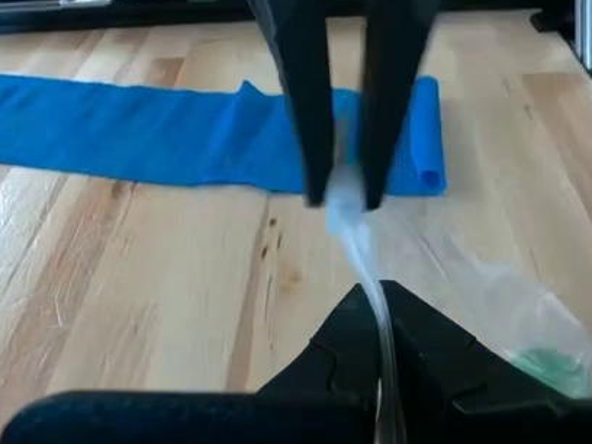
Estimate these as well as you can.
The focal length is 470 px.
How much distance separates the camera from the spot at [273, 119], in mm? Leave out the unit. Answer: 326
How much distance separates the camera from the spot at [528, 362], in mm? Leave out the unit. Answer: 190
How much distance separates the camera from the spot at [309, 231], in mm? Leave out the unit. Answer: 256
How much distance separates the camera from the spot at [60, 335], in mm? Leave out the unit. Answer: 227
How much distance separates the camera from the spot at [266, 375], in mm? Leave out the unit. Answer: 202
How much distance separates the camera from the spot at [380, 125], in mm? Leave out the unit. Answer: 93
